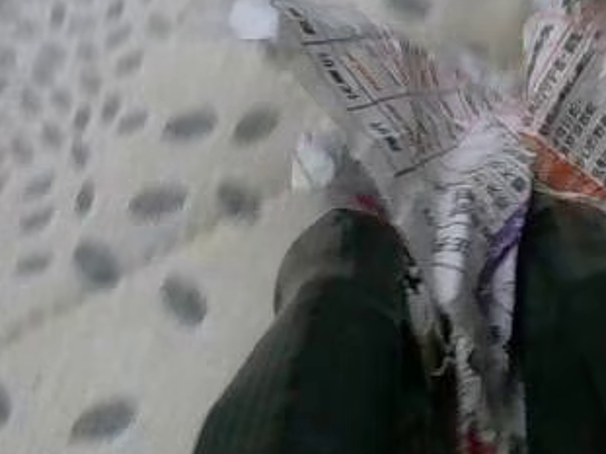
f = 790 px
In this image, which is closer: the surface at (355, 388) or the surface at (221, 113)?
the surface at (355, 388)

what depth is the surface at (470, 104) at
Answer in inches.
4.9 inches

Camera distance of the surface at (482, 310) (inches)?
3.6 inches

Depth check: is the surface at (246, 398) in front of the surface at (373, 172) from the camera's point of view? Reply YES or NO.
YES

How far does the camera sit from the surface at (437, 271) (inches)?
3.6 inches

